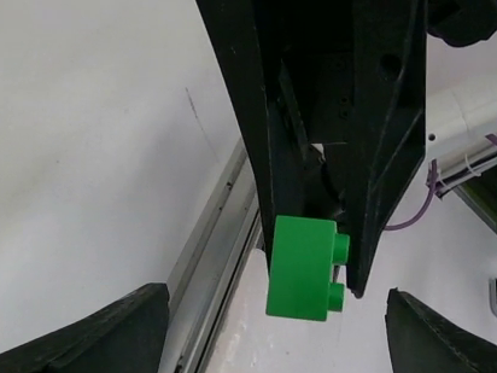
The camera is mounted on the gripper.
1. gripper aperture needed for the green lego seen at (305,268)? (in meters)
0.020 meters
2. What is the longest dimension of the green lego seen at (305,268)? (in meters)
0.032 meters
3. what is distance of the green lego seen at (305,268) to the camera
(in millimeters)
151 millimeters
